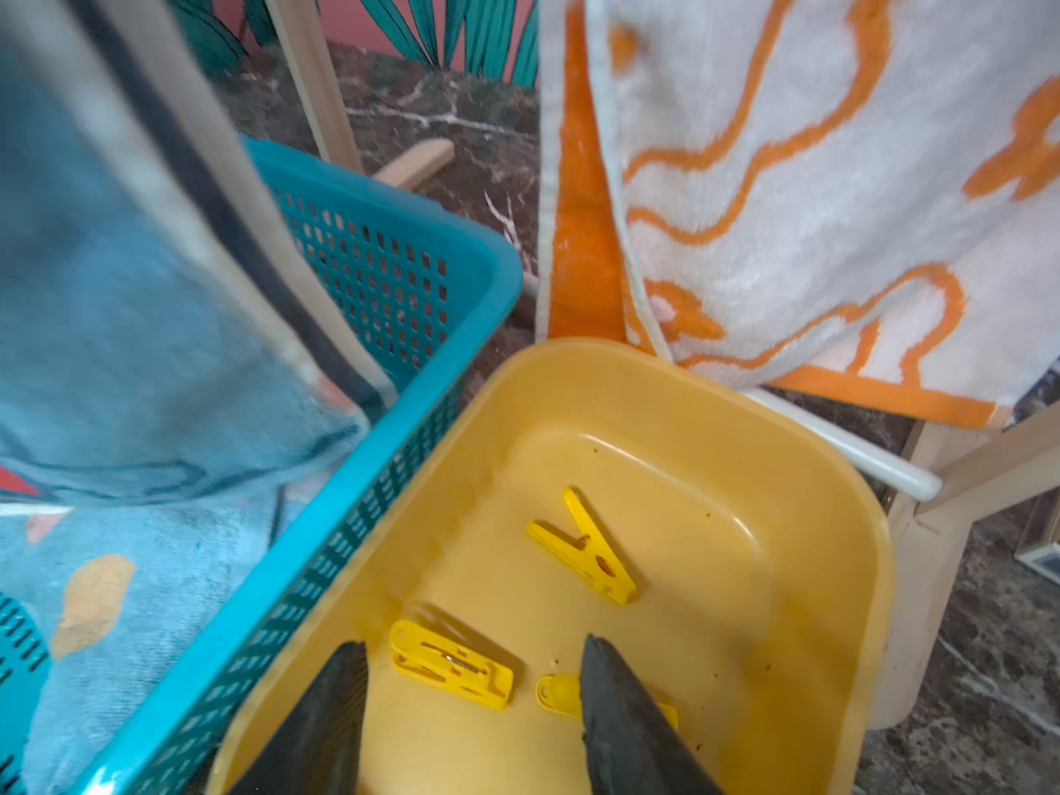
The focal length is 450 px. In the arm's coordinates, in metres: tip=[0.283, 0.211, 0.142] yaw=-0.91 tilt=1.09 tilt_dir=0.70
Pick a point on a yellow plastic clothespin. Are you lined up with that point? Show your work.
Yellow plastic clothespin: pixel (558, 699)
Where the gripper would land, going straight down: (491, 707)
Offset right in the picture: about 0.029 m
Offset up in the picture: about 0.003 m
Picture right, in the arm's axes = (cos(yaw), sin(yaw)) = (cos(-0.91), sin(-0.91)) = (0.614, -0.790)
Picture up, in the arm's axes = (-sin(yaw), cos(yaw)) = (0.790, 0.614)
Move = offset right * picture right + offset up * picture up = 0.029 * (0.614, -0.790) + 0.003 * (0.790, 0.614) = (0.020, -0.021) m
Target = tip + move = (0.283, 0.211) + (0.020, -0.021) = (0.303, 0.190) m
Distance to move = sqrt(0.020^2 + (-0.021)^2) = 0.029 m
Lined up (within 0.02 m)? 0.029 >= 0.02, so no
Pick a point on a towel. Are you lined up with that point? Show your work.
Towel: pixel (823, 203)
Where the gripper would land, going straight down: (491, 707)
Offset right in the picture: about 0.110 m
Offset up in the picture: about 0.114 m
Picture right, in the arm's axes = (cos(yaw), sin(yaw)) = (cos(-0.91), sin(-0.91)) = (0.614, -0.790)
Picture up, in the arm's axes = (-sin(yaw), cos(yaw)) = (0.790, 0.614)
Move = offset right * picture right + offset up * picture up = 0.110 * (0.614, -0.790) + 0.114 * (0.790, 0.614) = (0.158, -0.017) m
Target = tip + move = (0.283, 0.211) + (0.158, -0.017) = (0.441, 0.194) m
Distance to move = sqrt(0.158^2 + (-0.017)^2) = 0.159 m
Lined up (within 0.02 m)? 0.159 >= 0.02, so no
